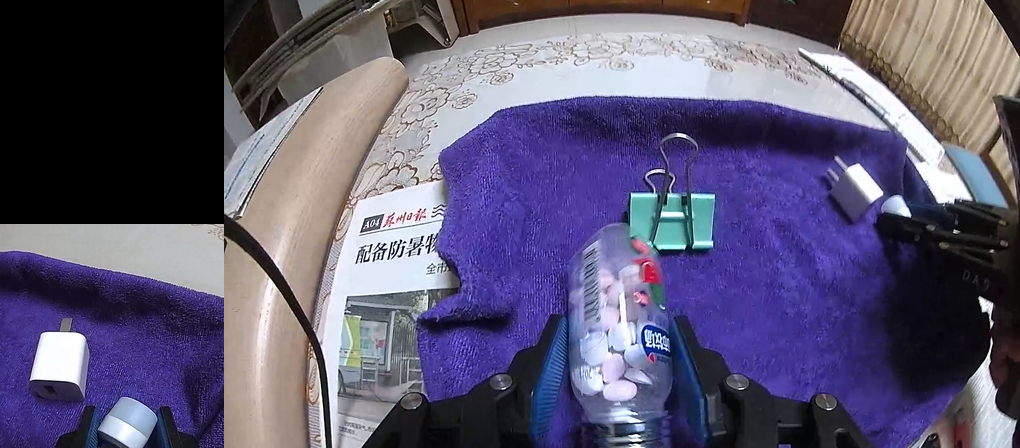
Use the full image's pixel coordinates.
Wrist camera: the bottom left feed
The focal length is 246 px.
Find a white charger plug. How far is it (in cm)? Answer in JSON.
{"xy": [61, 371], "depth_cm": 11.2}
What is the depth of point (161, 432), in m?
0.097
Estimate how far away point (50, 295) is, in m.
0.157
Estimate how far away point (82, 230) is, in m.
0.229
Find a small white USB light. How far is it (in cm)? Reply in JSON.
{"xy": [128, 431], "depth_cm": 10.1}
